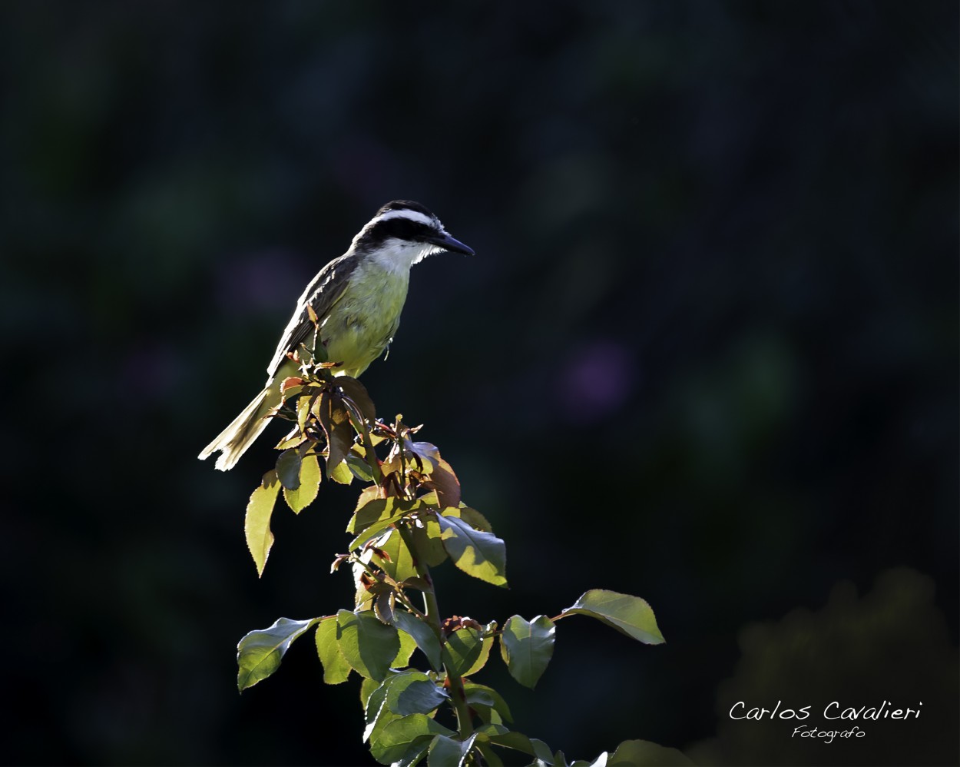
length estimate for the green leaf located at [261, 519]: 5.8 centimeters
